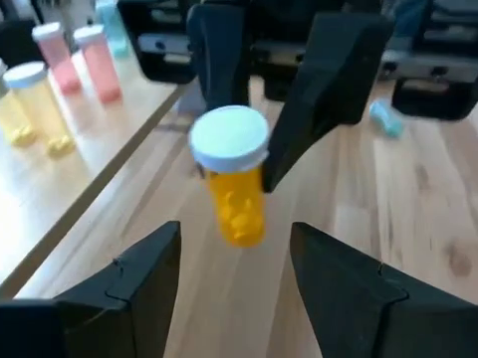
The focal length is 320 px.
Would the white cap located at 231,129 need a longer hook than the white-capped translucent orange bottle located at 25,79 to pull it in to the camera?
no

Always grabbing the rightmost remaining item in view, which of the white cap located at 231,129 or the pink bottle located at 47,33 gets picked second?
the pink bottle

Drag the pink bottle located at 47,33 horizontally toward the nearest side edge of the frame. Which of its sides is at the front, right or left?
left

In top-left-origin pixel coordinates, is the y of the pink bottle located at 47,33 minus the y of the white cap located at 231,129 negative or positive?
negative

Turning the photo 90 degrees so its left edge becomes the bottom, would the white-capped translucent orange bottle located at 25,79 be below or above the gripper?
below

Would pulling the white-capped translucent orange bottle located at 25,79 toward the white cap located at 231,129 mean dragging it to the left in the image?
no

